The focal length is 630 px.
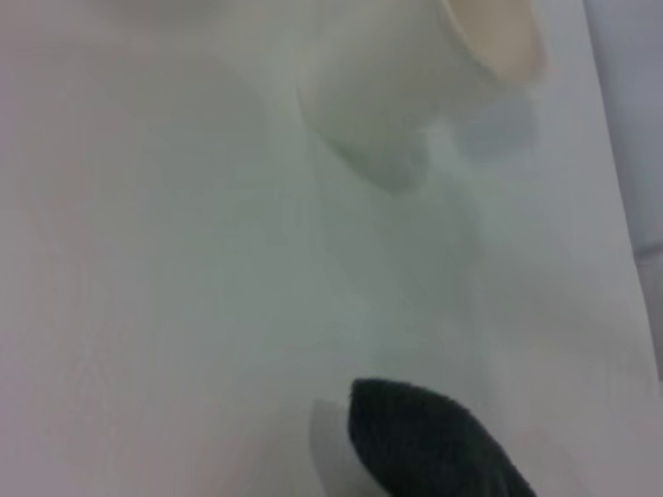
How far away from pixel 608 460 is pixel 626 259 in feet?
0.528

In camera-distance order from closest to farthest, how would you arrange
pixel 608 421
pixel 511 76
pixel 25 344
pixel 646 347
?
pixel 25 344
pixel 511 76
pixel 608 421
pixel 646 347

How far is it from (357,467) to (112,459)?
0.092 m

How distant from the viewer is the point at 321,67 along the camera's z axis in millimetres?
247

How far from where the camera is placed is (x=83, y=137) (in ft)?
0.621

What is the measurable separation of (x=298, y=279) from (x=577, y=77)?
0.366 metres

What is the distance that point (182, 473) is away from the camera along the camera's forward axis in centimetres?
18.1

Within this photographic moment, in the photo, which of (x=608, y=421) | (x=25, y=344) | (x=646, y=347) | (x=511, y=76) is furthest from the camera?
(x=646, y=347)

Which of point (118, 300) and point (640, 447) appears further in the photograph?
point (640, 447)

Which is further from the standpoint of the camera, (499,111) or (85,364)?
(499,111)

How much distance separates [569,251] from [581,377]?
83 mm

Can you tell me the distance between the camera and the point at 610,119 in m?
0.502

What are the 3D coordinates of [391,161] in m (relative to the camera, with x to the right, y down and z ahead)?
(0.025, -0.042, 0.298)

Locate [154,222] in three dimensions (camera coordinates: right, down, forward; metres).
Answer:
(-0.058, -0.009, 0.198)

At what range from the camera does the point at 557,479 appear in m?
0.314

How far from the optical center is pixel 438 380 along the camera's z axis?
0.275m

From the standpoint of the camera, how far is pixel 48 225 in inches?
6.85

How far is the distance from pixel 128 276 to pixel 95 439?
4.6 cm

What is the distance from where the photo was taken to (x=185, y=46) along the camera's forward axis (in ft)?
0.749

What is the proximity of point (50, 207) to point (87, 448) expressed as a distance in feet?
0.217

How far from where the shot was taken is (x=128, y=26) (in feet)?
0.699

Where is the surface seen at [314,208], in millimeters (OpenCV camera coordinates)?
(-10, -17, 251)

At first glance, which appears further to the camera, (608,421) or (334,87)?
(608,421)
